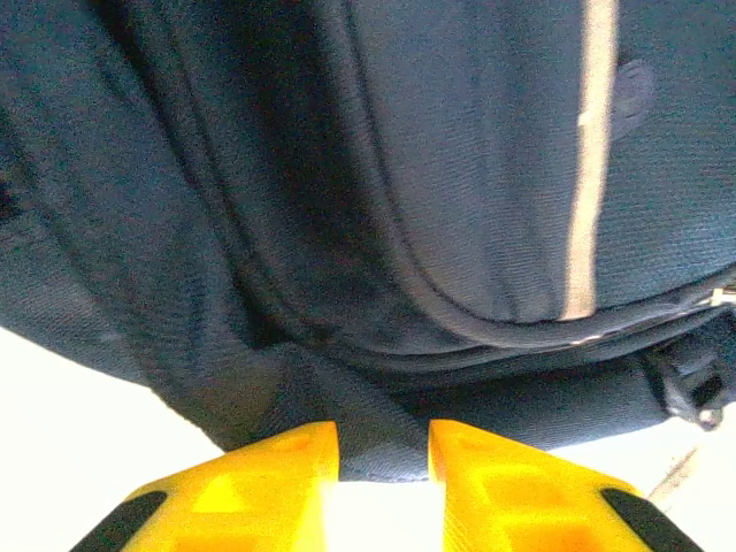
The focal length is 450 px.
The surface at (x=321, y=167) has a depth from the camera of 9.2 centimetres.
Between the surface at (x=689, y=161) and the surface at (x=288, y=87), the more distant from the lens is the surface at (x=689, y=161).
The surface at (x=662, y=398) lies at a distance from the surface at (x=288, y=87) of about 16.2 centimetres.
The distance from the surface at (x=689, y=161) to the surface at (x=596, y=112) is 3.8 centimetres.
The nearer to the camera, of the surface at (x=531, y=206) and the surface at (x=389, y=142), is the surface at (x=389, y=142).
